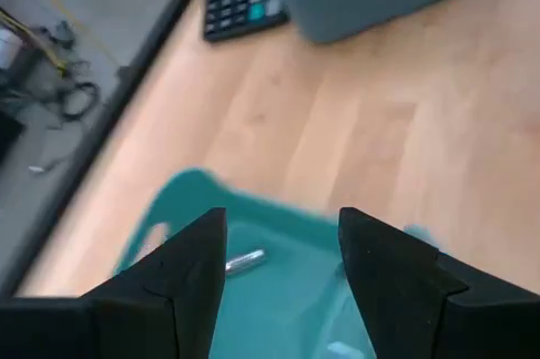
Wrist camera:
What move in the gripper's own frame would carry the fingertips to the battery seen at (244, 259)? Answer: left 2.0 centimeters, down 12.1 centimeters and forward 15.5 centimeters
